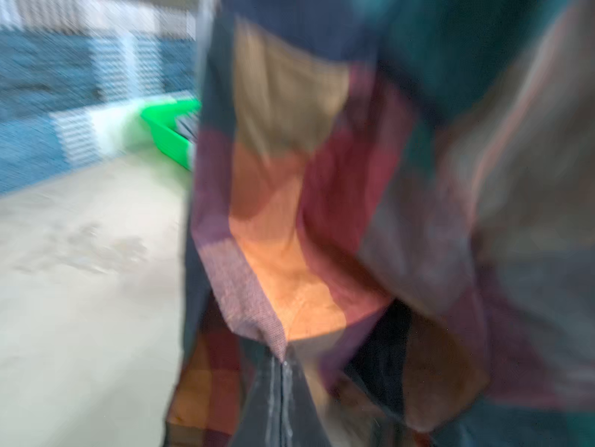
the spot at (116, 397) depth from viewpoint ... 26 cm
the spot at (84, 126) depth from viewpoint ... 54 cm
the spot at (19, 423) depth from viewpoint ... 23 cm
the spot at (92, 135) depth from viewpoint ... 56 cm
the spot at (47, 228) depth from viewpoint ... 40 cm
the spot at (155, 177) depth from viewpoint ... 58 cm
